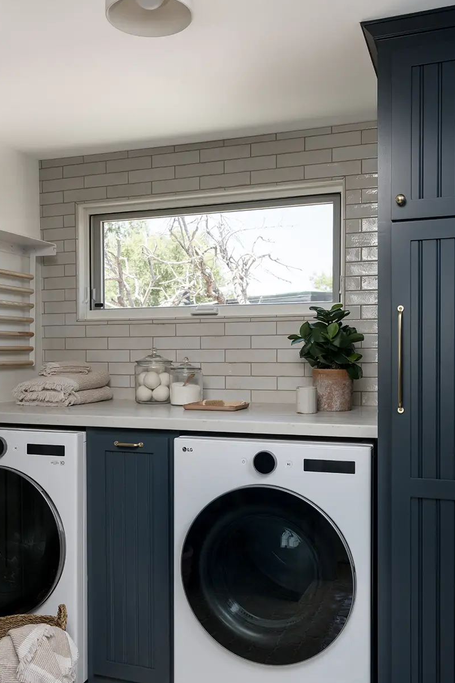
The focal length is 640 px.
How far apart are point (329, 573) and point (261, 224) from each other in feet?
5.69

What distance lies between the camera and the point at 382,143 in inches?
78.9

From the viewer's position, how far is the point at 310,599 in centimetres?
202

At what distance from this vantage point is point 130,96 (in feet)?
8.52

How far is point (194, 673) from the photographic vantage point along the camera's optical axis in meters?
2.17

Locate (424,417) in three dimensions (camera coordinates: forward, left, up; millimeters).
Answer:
(1939, -598, -232)

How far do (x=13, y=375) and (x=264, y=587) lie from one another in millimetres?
1766

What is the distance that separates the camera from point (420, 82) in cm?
197

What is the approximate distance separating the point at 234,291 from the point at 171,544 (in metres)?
1.34

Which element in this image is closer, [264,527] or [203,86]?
[264,527]

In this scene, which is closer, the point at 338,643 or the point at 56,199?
the point at 338,643

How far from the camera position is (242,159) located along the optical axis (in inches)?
120

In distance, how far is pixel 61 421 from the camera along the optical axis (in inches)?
95.2

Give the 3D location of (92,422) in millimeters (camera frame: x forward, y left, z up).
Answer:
(2382, 512, -306)

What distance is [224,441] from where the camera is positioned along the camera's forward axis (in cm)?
218

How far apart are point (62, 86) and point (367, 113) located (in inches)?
50.6

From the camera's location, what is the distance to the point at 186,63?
90.2 inches

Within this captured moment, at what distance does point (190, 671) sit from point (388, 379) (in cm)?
123

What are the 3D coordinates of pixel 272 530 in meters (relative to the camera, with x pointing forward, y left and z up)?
(2.08, -0.15, -0.62)

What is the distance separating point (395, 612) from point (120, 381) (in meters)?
1.79

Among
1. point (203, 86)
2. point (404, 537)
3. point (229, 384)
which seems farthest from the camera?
point (229, 384)

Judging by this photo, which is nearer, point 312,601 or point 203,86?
point 312,601

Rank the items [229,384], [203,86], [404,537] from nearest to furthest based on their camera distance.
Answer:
[404,537], [203,86], [229,384]
